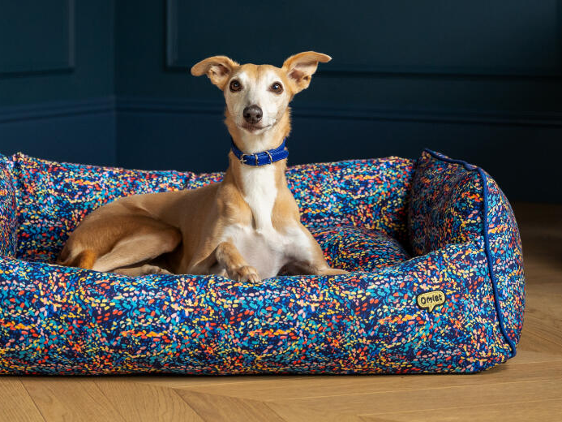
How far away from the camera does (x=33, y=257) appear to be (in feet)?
10.1

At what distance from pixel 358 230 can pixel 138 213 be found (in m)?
0.69

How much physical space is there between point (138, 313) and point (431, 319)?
0.63 m

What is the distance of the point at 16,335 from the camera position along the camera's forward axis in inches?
83.6

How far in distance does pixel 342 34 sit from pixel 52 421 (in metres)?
3.49

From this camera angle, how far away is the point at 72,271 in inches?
85.1

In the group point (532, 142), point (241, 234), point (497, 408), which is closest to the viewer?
point (497, 408)

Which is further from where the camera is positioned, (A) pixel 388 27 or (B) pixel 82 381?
(A) pixel 388 27

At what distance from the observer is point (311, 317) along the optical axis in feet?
7.06

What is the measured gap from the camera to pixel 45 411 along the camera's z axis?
2.02 m

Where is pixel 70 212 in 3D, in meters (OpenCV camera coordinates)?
(-0.66, 0.00, 3.20)

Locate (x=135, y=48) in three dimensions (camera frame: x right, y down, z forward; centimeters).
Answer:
(-80, -89, 557)

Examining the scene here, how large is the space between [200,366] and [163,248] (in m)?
0.66

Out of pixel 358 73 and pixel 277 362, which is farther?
pixel 358 73

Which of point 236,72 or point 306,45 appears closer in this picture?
point 236,72

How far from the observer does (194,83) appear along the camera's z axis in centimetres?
544

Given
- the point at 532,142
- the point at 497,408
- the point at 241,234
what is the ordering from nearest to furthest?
1. the point at 497,408
2. the point at 241,234
3. the point at 532,142

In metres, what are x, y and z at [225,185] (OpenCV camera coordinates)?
(-0.14, -0.07, 2.62)

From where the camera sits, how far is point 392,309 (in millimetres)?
2194

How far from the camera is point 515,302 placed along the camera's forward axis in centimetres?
240

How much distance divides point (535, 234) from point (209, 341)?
225 cm

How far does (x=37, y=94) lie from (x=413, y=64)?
6.20 ft

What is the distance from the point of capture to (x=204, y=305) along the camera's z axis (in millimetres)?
2127
